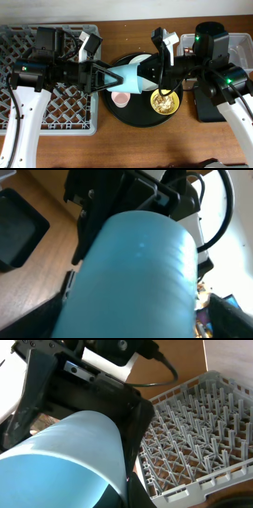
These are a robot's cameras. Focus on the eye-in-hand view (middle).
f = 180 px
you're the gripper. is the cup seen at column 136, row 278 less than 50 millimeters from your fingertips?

yep

